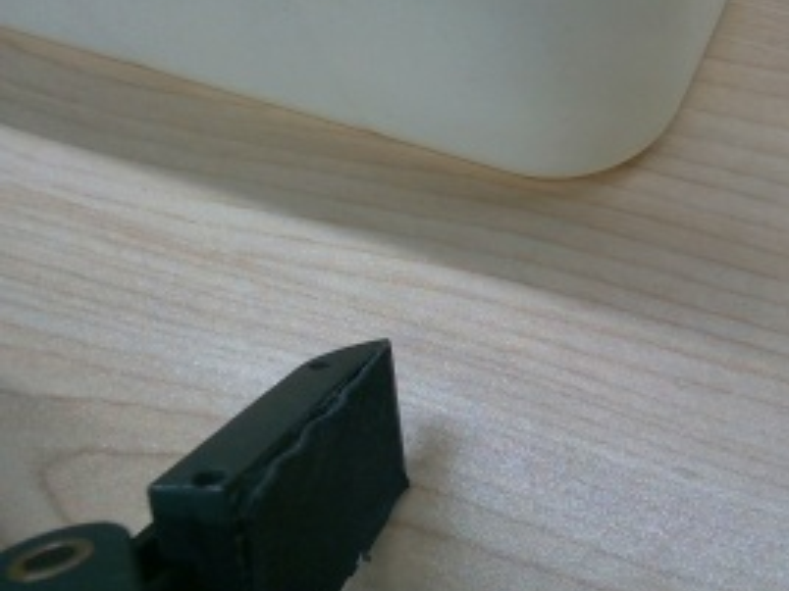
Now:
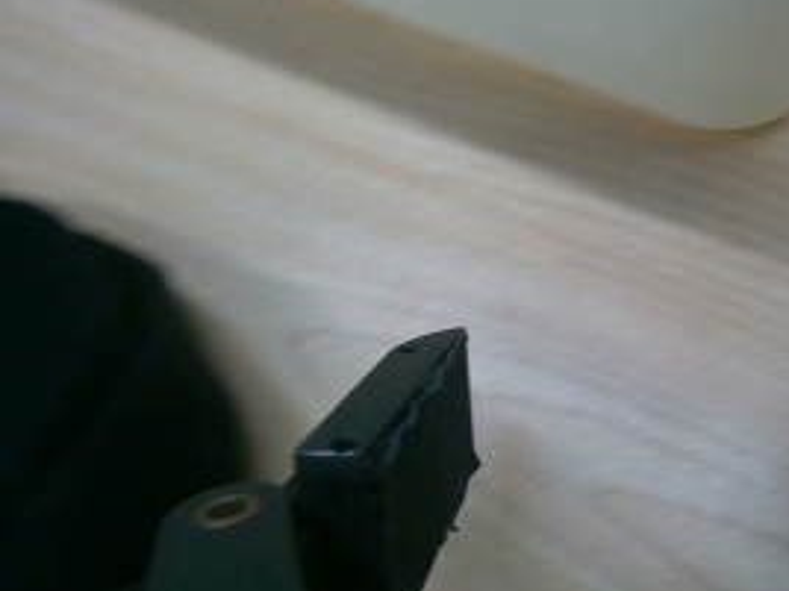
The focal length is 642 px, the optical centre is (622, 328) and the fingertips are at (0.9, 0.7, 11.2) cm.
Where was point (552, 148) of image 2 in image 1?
[376, 211]
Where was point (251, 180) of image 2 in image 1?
[6, 276]
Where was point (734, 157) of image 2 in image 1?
[583, 206]
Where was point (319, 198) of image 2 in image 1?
[95, 290]
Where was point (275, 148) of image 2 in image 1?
[42, 235]
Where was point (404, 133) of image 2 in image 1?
[205, 207]
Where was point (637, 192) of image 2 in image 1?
[474, 254]
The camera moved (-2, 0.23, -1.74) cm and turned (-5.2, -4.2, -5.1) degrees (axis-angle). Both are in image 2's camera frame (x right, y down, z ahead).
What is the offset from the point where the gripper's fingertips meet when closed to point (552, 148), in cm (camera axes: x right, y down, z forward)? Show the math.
Match in image 1: (376, 211)
Lens distortion: small
With the camera's turn undone = (376, 211) rotated by (5.2, 4.2, 5.1) degrees = (438, 134)
Shift in x = 438 - 552 = -114 px
Pixels from centre = 438 - 622 = -184 px
Depth = (focal length × move right - pixels from centre × move ahead) / shift = (642 × (-2) - (-184) × (-1.74)) / (-114) = (-1284 - 320.16) / (-114) = -1604.16 / (-114) = 14.1 cm
Right of the camera = (x - centre x) × depth / focal length = (552 - 622) × 14.1 / 642 = -1.5 cm
Down from the camera = (y - centre y) × depth / focal length = (148 - 328) × 14.1 / 642 = -4.0 cm
From the fingertips = (right, down, depth) - fingertips = (-1.5, -4.0, 14.1) - (0.9, 0.7, 11.2) = (-2.4, -4.7, 2.9) cm
Between the fingers? no
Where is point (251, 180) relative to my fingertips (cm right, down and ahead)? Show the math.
Match in image 1: (6, 276)
Lens distortion: small
With the camera's turn undone = (6, 276) rotated by (5.2, 4.2, 5.1) degrees = (92, 172)
Shift in x = 92 - 251 = -159 px
Pixels from centre = 92 - 622 = -530 px
Depth = (focal length × move right - pixels from centre × move ahead) / shift = (642 × (-2) - (-530) × (-1.74)) / (-159) = (-1284 - 922.2) / (-159) = -2206.2 / (-159) = 13.9 cm
Right of the camera = (x - centre x) × depth / focal length = (251 - 622) × 13.9 / 642 = -8.0 cm
Down from the camera = (y - centre y) × depth / focal length = (180 - 328) × 13.9 / 642 = -3.2 cm
From the fingertips = (right, down, depth) - fingertips = (-8.0, -3.2, 13.9) - (0.9, 0.7, 11.2) = (-8.9, -3.9, 2.7) cm
Between the fingers? no
